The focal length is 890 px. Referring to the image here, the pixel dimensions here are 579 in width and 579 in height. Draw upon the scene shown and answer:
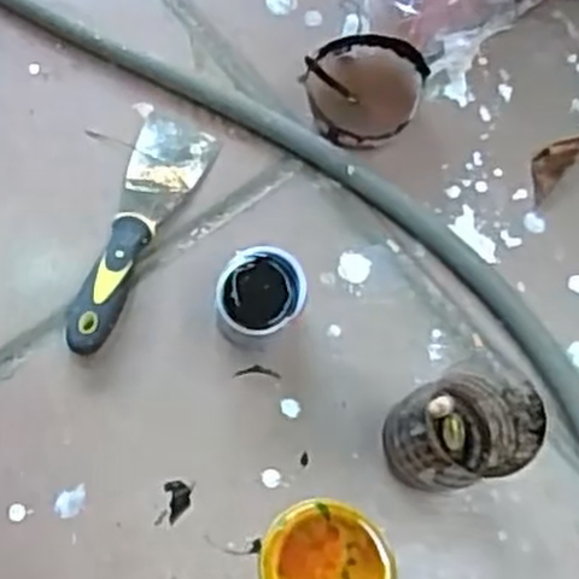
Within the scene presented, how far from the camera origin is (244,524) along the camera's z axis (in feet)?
1.957

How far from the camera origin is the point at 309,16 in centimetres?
72.1

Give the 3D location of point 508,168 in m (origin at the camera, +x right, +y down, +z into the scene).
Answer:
(0.160, -0.092, 0.700)

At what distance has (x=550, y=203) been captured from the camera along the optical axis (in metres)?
0.692

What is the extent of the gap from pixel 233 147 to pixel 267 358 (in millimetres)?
164

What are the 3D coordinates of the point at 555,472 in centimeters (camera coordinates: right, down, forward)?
(17.0, 11.8, 63.6)

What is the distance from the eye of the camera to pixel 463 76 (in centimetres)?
72.1

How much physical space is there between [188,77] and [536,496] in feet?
1.262

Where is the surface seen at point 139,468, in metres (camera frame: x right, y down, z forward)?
(-0.101, 0.119, 0.597)

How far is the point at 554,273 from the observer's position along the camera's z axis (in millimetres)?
680

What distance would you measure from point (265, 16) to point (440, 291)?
260 mm

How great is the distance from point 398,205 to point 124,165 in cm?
20.5

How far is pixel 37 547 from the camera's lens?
573mm

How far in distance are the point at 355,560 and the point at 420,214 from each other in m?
0.249

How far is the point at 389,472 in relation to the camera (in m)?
0.620

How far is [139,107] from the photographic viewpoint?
675 mm

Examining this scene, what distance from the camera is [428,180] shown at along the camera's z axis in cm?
68.6
